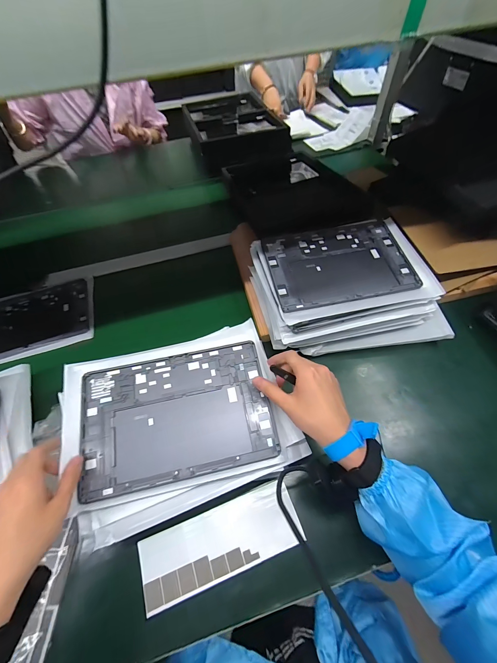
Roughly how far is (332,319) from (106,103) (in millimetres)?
1175

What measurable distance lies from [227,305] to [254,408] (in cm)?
50.8

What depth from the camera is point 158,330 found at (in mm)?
814

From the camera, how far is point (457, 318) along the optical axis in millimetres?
568

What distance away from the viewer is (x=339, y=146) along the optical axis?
1.00 metres

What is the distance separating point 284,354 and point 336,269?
0.706 feet

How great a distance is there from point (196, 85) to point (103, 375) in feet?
7.29

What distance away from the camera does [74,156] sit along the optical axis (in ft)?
3.42

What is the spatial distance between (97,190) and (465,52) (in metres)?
1.27

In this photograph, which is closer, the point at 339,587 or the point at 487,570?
the point at 487,570

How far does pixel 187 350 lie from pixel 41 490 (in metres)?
0.23

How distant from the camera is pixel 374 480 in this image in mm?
316

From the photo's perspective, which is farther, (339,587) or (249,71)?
(249,71)

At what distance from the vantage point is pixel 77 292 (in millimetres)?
661

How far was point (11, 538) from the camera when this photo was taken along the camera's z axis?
0.26 meters

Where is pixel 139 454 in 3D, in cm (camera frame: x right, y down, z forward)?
(-14.2, 16.0, 36.2)

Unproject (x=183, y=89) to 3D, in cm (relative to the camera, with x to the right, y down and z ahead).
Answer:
(-42.5, -159.5, 183.1)

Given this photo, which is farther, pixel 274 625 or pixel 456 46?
pixel 456 46

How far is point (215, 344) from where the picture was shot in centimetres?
43.7

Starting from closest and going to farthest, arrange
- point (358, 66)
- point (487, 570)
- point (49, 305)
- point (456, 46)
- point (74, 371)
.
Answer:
point (487, 570)
point (74, 371)
point (49, 305)
point (456, 46)
point (358, 66)

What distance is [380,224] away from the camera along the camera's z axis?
560mm

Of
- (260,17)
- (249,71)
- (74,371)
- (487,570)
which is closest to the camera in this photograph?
(260,17)

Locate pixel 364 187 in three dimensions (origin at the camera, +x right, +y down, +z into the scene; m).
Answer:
(0.303, -0.377, 0.728)
